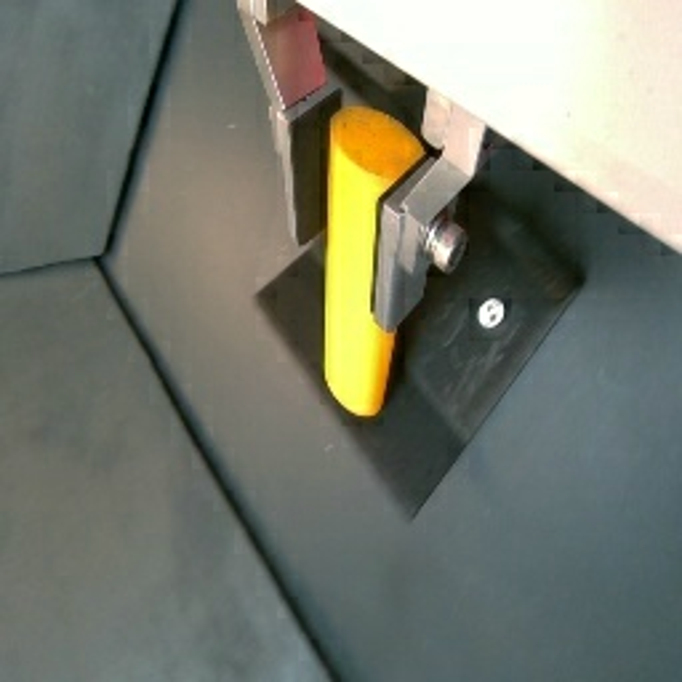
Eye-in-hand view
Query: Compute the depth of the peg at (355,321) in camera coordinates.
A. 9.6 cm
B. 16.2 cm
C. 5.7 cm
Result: B
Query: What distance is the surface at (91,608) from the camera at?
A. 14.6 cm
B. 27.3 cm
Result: B
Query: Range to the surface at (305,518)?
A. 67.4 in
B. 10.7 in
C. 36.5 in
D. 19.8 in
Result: B
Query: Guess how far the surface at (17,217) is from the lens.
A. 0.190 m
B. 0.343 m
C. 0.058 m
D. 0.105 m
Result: B
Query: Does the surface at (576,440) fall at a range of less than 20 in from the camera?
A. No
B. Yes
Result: B
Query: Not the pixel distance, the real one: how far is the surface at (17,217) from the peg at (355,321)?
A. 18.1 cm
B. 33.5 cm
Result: B
